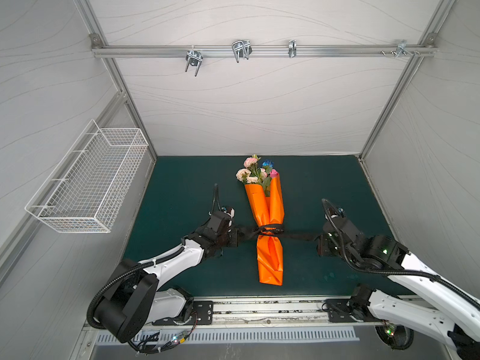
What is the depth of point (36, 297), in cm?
57.9
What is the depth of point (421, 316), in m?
0.54
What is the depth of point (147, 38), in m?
0.81
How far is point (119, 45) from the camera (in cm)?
82.4
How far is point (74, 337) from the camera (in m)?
0.71
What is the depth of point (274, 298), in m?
0.79
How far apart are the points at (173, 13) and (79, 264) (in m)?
0.90
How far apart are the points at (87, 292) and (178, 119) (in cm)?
76.9
